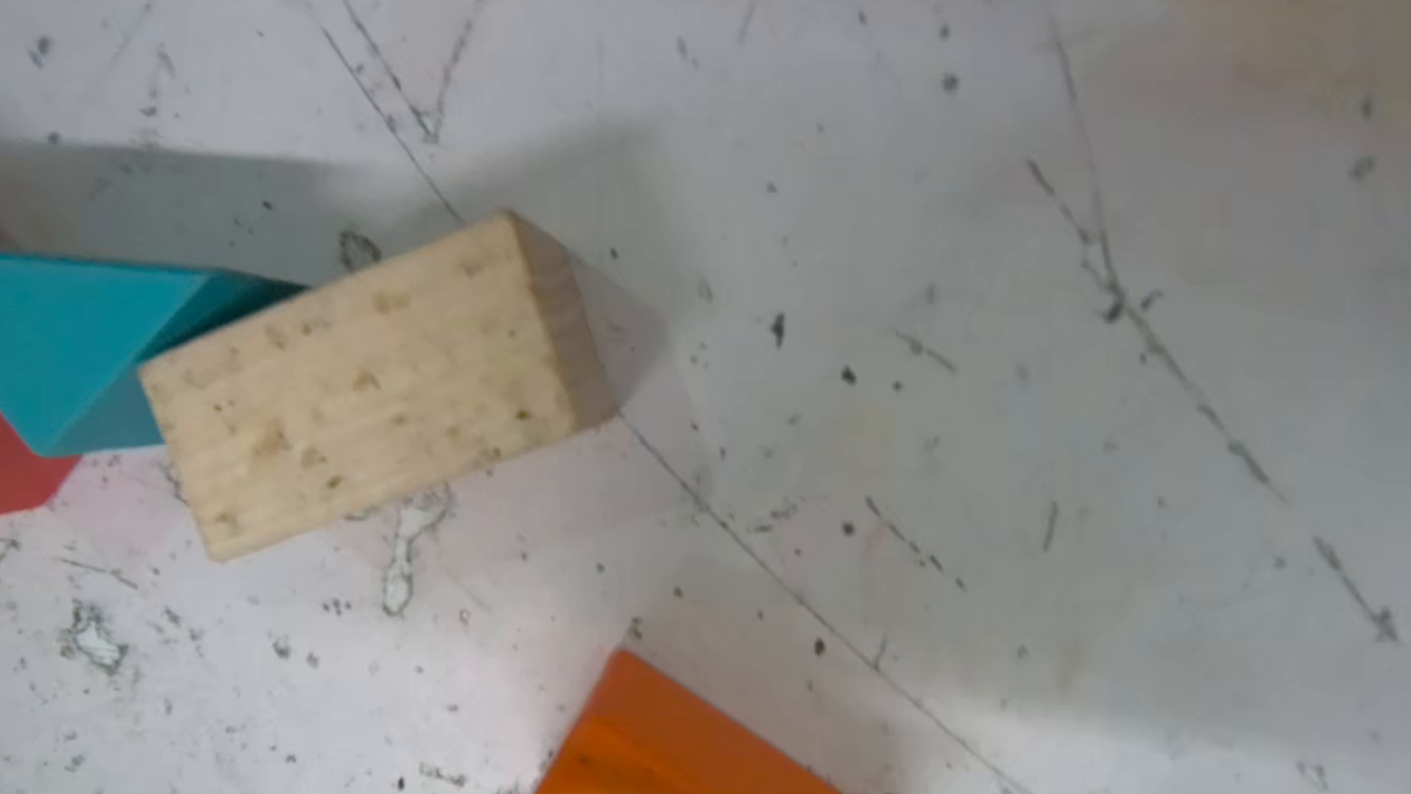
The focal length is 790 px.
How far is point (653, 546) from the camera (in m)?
0.14
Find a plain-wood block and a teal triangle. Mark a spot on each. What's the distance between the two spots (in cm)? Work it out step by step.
Plain-wood block: at (417, 370), depth ≈ 10.9 cm
Teal triangle: at (50, 327), depth ≈ 11.4 cm
Gap across the image ≈ 5.5 cm
Depth gap = 11.4 - 10.9 = 0.5 cm
Straight-line distance = √(gap across the image² + depth gap²) = √(5.5² + 0.5²) = 5.5 cm
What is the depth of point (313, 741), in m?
0.15
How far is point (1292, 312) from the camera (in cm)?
12.1
